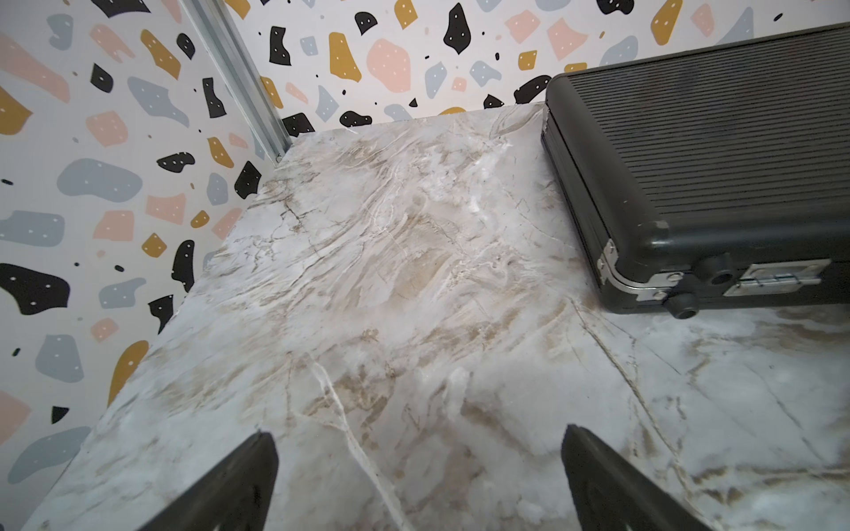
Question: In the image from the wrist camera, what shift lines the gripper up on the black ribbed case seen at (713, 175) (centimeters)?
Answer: 15.1 to the right, 6.2 up

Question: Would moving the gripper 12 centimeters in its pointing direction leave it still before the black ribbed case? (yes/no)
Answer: No

